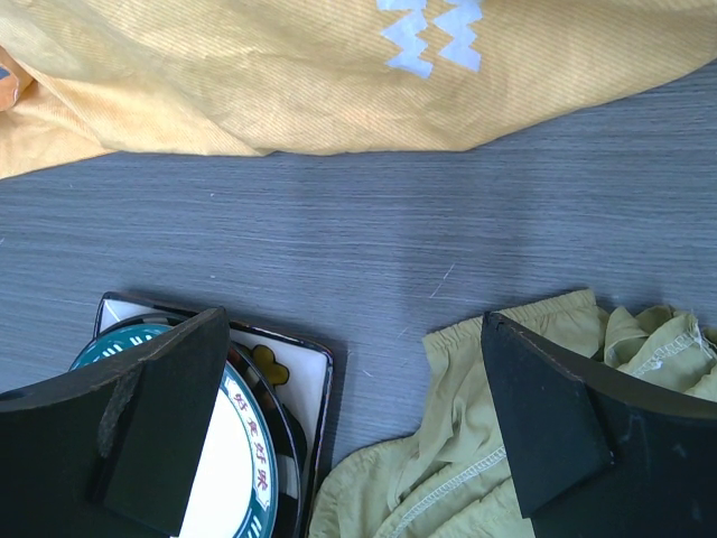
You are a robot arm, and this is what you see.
In the actual world, the surface at (x=652, y=378) is how far from the surface at (x=53, y=259)? [millimeters] Number only. Answer: 470
Let me know the depth of the surface at (x=539, y=469). [millimeters] Number only. Answer: 101
How far do you reckon the surface at (x=539, y=469) is from the surface at (x=220, y=114)? [millimeters] Number only. Answer: 268
depth from camera for the surface at (x=455, y=419)
[millimeters] Number only. Answer: 241
Please report the distance between the lens and the surface at (x=481, y=300). [millimeters] Number only. Answer: 276
How much distance separates the camera from the surface at (x=652, y=378)? [millimeters] Number only. Answer: 217
